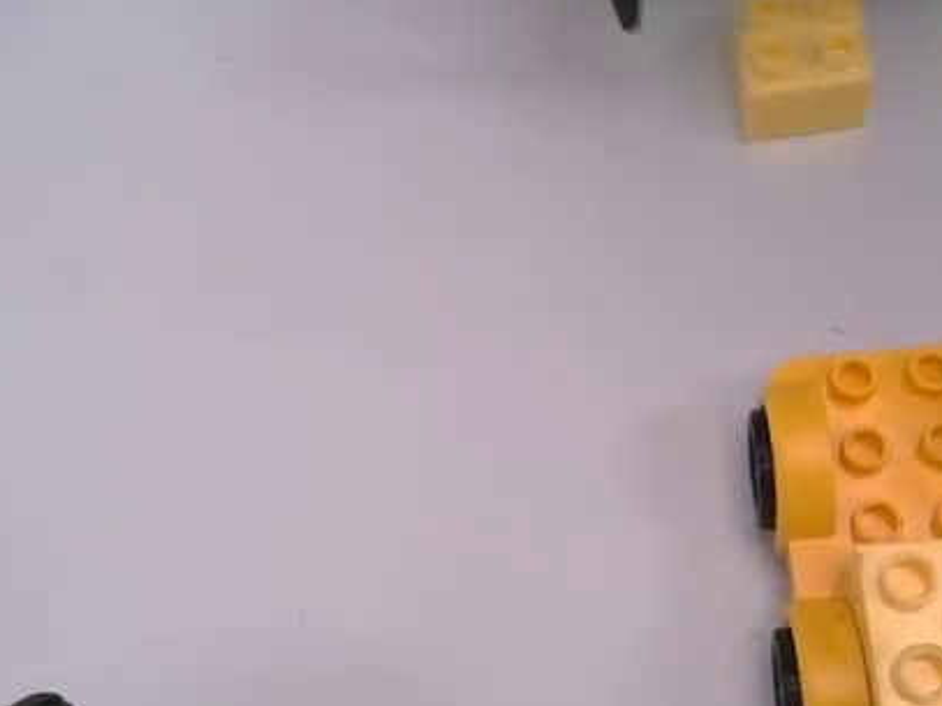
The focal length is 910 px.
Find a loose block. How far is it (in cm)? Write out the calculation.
Location: (806, 63)
Endpoints: (737, 68), (868, 52)
Span in the image = sqrt((868 - 737)**2 + (68 - 52)**2) = 132 px
Physical span ~ 3.3 cm
Depth = focal length * physical span / span in the image = 910 * 3.3 / 132 = 22.8 cm
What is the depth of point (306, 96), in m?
0.29
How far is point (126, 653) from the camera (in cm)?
22.7
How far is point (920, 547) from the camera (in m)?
0.16
